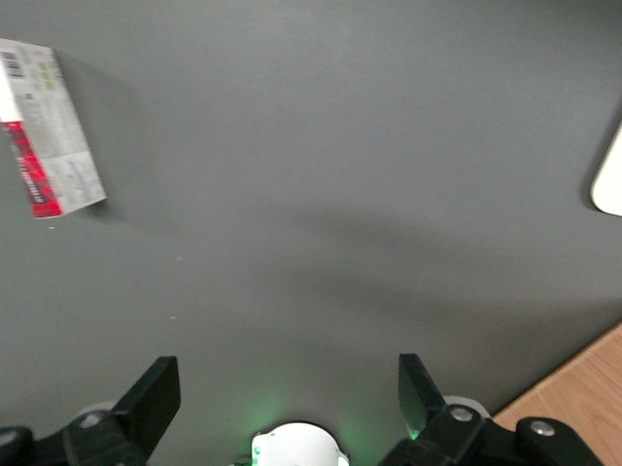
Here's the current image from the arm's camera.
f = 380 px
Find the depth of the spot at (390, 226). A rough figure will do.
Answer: The depth is 57 cm.
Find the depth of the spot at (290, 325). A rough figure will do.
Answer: The depth is 64 cm.
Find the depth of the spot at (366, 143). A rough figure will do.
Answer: The depth is 53 cm.
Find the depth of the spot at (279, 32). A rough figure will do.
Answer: The depth is 49 cm.
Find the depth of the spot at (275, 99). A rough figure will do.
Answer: The depth is 52 cm.
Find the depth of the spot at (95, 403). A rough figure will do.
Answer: The depth is 72 cm.
